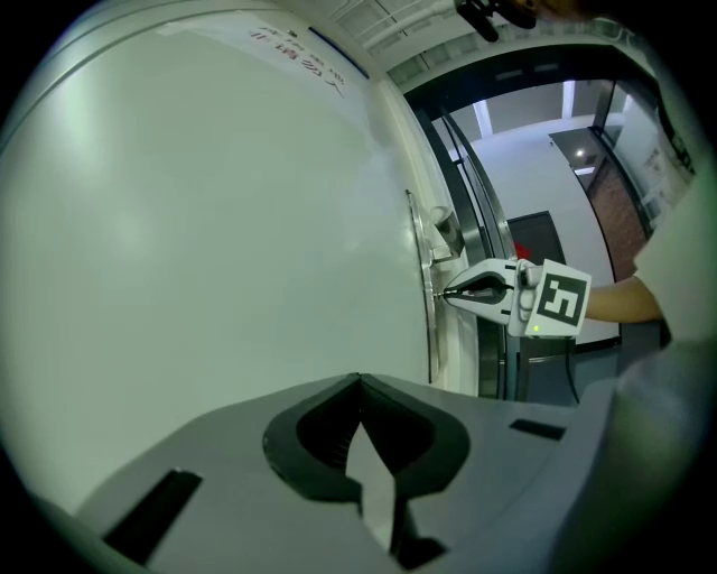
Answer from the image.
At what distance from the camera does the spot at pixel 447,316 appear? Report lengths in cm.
It's roughly 29.4 centimetres from the lens.
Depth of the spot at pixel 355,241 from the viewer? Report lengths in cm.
That's 15.0 centimetres.
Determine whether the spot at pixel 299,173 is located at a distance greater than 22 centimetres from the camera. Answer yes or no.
No.
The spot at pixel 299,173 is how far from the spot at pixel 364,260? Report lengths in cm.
Straight line: 9.2 centimetres.
